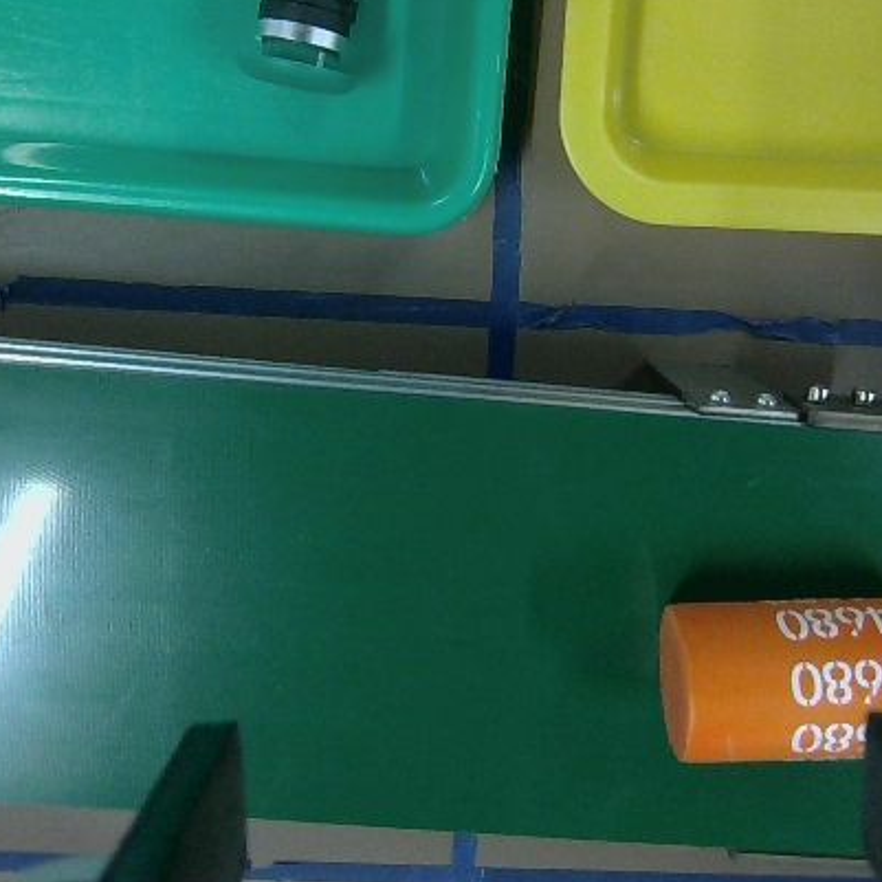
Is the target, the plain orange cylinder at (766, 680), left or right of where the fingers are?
Right
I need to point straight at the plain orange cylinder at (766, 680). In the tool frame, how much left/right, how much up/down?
Right: 2.7 in, down: 1.6 in
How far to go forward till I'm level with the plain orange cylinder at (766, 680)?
About 4.6 in
